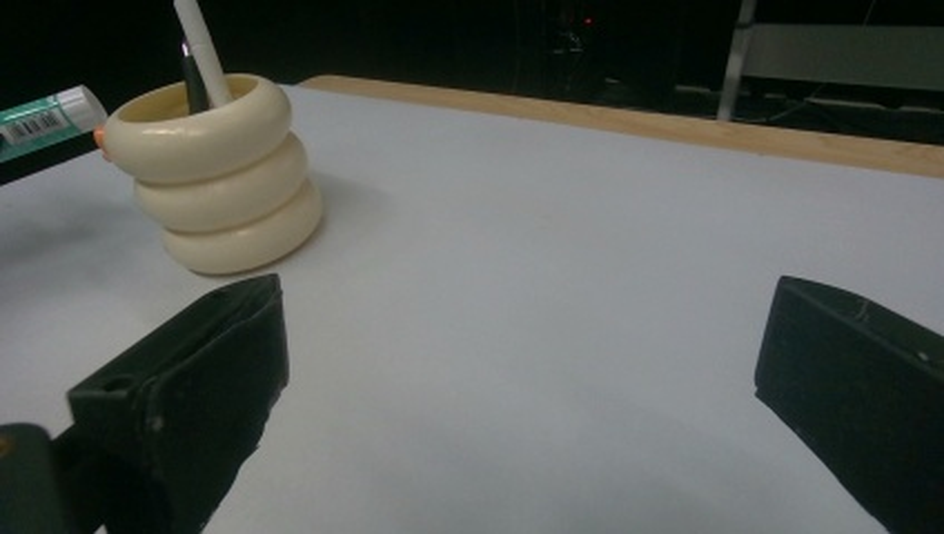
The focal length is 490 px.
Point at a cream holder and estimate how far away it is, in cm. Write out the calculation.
Pixel: (214, 161)
Edge pixels: (139, 201), (301, 147)
Size in pixels = sqrt((301 - 139)^2 + (201 - 147)^2) = 171 px
True size ≈ 9.6 cm
Depth = focal length * true size / size in pixels = 490 * 9.6 / 171 = 27.5 cm
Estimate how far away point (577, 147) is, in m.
0.39
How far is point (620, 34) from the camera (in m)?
1.79
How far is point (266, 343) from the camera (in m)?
0.07
